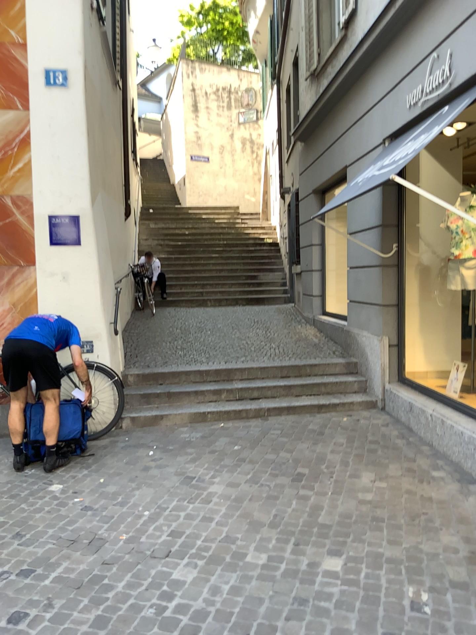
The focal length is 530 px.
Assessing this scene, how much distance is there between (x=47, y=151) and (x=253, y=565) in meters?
3.96

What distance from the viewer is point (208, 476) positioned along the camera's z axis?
12.8 ft

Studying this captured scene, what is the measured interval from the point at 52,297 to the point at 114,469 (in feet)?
5.75

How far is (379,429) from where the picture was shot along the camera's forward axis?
4785 mm

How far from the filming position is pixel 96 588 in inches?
103

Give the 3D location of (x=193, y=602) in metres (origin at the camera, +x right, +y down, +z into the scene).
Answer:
(-0.21, 1.35, 2.48)

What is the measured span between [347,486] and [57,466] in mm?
2231

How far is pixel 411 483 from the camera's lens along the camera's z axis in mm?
3660

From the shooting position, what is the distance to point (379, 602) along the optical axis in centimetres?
242

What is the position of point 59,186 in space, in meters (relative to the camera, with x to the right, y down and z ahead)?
(-1.65, -1.19, 4.86)

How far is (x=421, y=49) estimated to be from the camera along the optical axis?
4.32m

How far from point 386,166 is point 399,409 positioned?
2.37m

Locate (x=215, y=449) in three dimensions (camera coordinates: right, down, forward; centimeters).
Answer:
(-20, 112, 444)

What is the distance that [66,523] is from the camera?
3250mm

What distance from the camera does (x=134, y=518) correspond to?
330 centimetres

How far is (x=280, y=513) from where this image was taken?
329 centimetres

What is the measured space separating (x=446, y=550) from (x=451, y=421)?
145 centimetres

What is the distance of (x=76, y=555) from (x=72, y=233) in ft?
9.78
